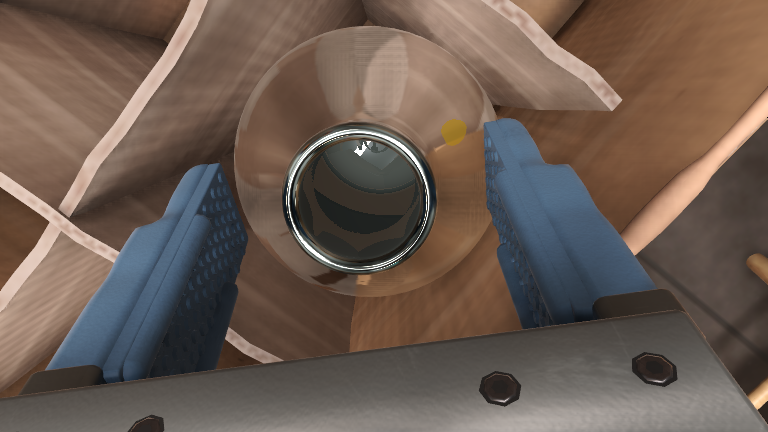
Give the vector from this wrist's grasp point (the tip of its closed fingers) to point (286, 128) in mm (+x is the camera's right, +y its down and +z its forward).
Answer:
(-28, -22, 34)

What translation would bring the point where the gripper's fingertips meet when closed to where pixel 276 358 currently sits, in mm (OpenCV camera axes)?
(-26, 55, 9)

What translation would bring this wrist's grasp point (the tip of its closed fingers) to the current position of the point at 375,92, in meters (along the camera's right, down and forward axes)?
(0.005, -0.034, 0.029)

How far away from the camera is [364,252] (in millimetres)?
178

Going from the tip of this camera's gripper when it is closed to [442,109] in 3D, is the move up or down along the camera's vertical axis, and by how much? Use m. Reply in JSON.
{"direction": "up", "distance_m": 0.029}

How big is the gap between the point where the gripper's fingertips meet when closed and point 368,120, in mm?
32

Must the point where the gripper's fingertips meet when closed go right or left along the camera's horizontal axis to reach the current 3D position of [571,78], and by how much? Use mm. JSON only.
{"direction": "right", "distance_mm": 61}

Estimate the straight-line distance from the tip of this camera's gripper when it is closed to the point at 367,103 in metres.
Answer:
0.041

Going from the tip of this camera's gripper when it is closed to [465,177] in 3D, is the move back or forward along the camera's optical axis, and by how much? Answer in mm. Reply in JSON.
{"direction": "forward", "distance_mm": 39}

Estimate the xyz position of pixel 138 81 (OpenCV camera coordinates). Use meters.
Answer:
(-0.144, -0.079, 0.301)

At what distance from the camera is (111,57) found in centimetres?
30.3

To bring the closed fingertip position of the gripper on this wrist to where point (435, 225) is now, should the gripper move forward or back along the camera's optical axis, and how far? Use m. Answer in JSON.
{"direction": "forward", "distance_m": 0.040}

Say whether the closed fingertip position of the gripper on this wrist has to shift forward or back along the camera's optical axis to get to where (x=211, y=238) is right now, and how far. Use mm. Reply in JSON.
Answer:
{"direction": "back", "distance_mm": 22}

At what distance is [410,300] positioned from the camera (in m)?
0.272

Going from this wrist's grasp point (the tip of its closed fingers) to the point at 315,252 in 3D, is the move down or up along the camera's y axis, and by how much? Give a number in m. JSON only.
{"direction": "down", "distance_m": 0.021}

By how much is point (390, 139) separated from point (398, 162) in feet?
0.984

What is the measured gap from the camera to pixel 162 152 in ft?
0.617

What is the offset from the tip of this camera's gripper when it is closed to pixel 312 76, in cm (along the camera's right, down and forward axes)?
(-1.9, -4.1, 3.4)

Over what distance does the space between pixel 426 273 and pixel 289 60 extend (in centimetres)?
9.9

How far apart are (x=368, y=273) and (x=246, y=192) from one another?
0.072 m
